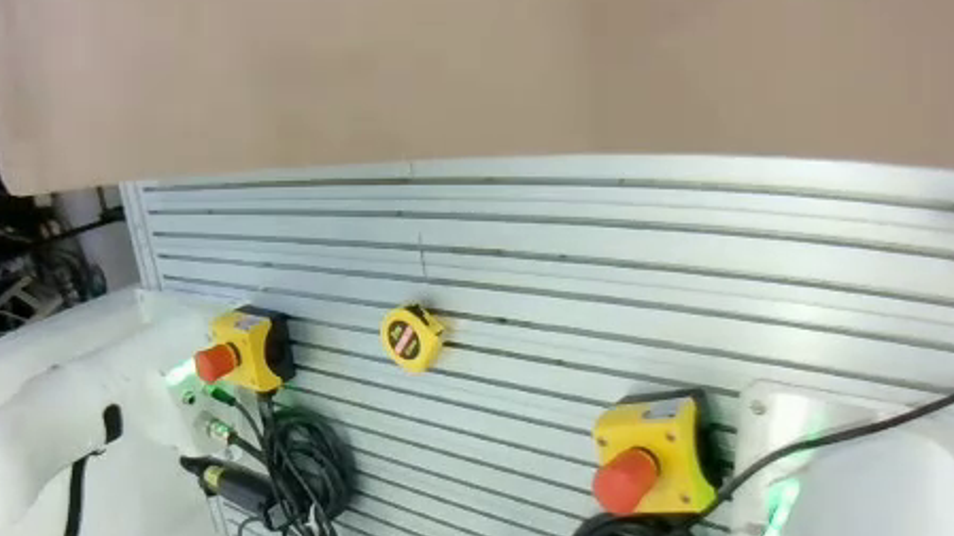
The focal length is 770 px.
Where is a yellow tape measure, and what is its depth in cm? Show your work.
Position in the image: (413, 332)
Edges: (389, 314), (434, 359)
Size in the image = sqrt((434 - 389)**2 + (359 - 314)**2) = 64 px
Physical size ~ 6.0 cm
Depth = focal length * physical size / size in the image = 770 * 6.0 / 64 = 72.2 cm
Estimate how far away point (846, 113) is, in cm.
28.9
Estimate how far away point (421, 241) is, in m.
0.68
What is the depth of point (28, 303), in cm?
341.4
